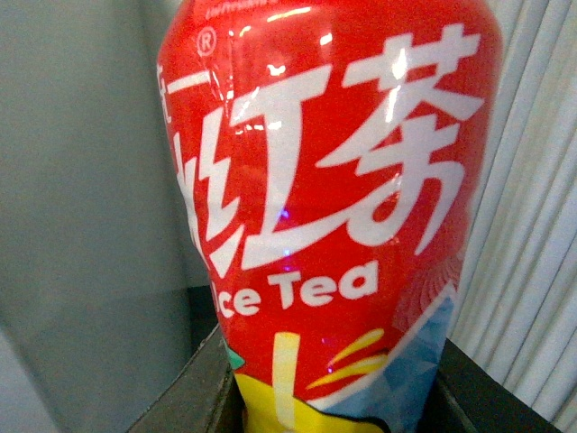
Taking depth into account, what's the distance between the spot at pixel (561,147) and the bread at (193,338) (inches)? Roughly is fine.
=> I don't see any bread in this image.
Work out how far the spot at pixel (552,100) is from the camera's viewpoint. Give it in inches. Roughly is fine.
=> 16 inches.
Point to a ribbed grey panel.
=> (533,225)
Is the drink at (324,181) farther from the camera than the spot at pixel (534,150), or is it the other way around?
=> My answer is the spot at pixel (534,150).
